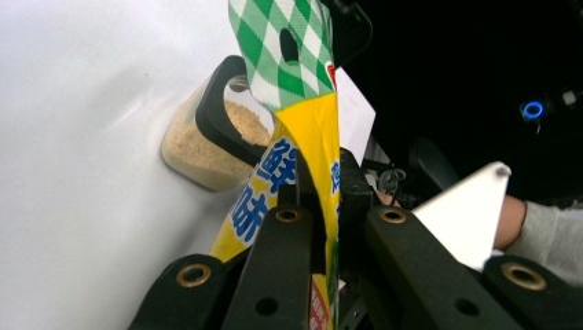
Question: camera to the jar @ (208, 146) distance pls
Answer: 21 cm

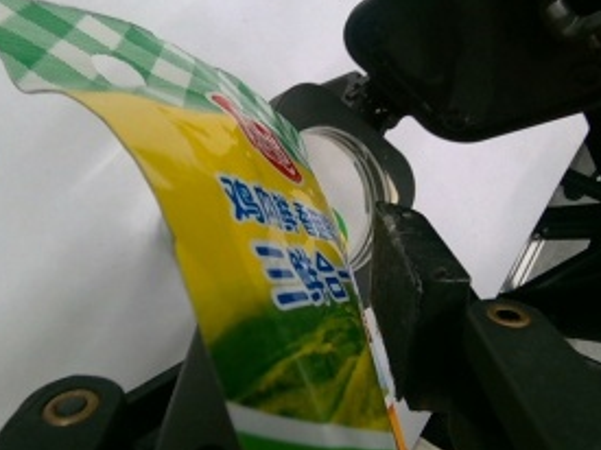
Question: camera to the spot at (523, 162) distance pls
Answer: 38 cm

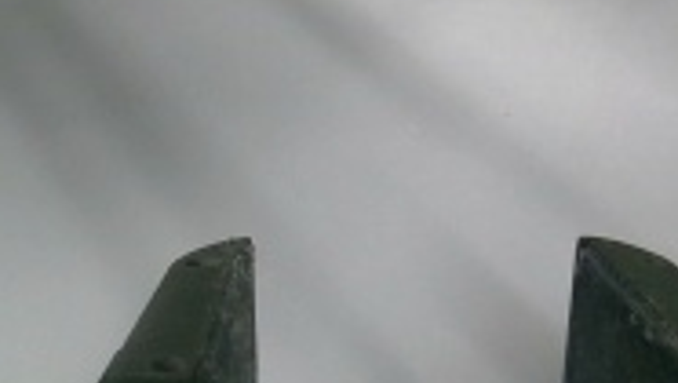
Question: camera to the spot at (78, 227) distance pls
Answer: 22 cm

